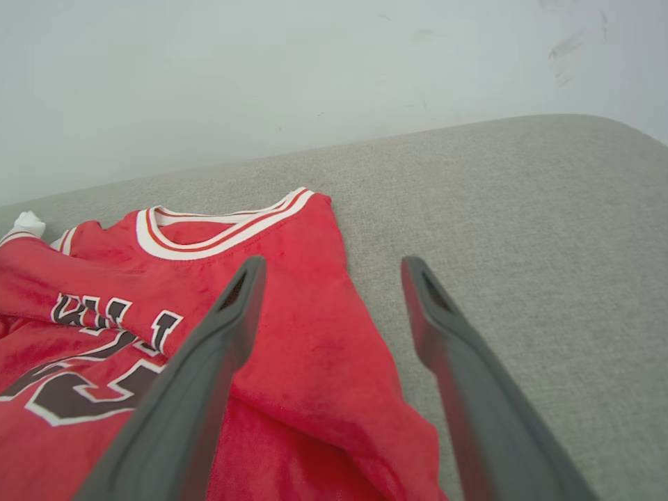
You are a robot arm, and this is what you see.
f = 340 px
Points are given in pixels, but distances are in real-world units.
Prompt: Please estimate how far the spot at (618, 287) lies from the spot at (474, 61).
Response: 426 millimeters.

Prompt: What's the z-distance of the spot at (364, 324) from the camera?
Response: 167 millimeters.

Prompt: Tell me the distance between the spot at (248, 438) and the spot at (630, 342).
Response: 189 millimeters.

